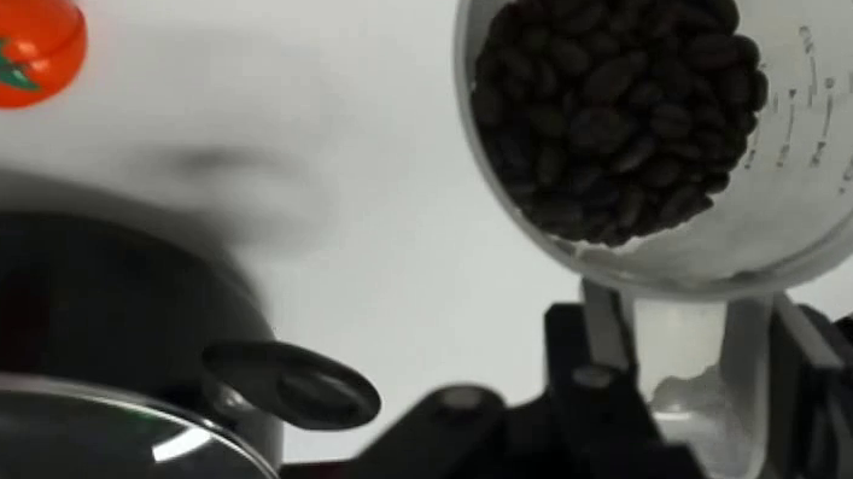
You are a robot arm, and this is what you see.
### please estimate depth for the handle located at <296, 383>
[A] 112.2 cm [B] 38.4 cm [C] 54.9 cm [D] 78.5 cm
[B] 38.4 cm

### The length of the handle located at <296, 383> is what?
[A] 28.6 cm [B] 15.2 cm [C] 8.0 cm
[C] 8.0 cm

